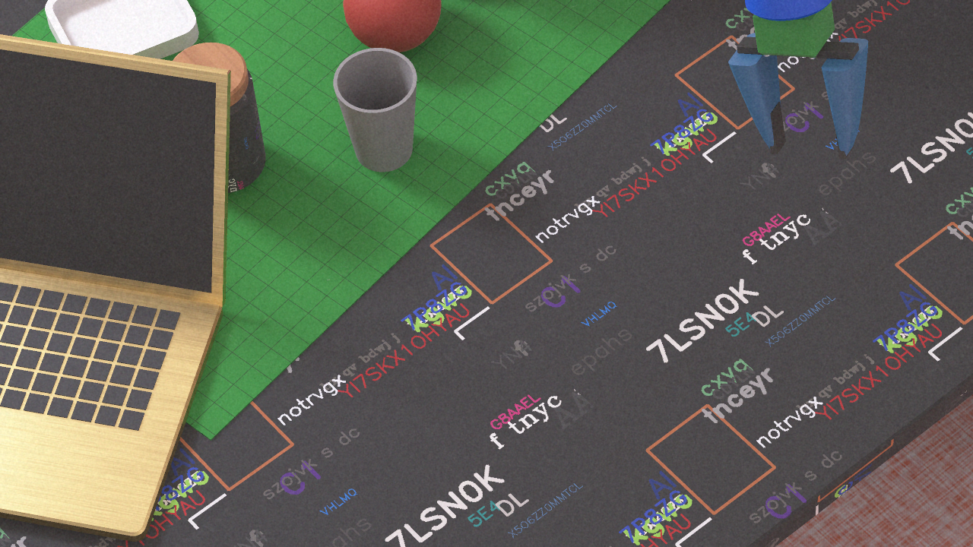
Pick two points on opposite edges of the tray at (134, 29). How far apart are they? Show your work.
True size ~ 12.2 cm
Opposite edges: (50, 29), (198, 29)
Size in the image = 198 - 50 = 148 px
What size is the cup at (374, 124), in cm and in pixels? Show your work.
True size ~ 10.0 cm
Opposite edges: (374, 48), (374, 170)
Size in the image = 170 - 48 = 122 px
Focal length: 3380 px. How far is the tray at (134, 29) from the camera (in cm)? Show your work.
Distance from the camera = focal length * true size / size in the image = 3380 * 12.2 / 148 = 278.6 cm
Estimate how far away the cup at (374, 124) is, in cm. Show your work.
Distance from the camera = focal length * true size / size in the image = 3380 * 10.0 / 122 = 277.0 cm
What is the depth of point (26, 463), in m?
2.544
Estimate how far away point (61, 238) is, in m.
2.627
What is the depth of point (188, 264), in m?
2.610
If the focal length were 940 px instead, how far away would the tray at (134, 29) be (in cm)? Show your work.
Distance from the camera = focal length * true size / size in the image = 940 * 12.2 / 148 = 77.5 cm
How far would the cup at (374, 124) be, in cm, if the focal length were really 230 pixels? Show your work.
Distance from the camera = focal length * true size / size in the image = 230 * 10.0 / 122 = 18.9 cm
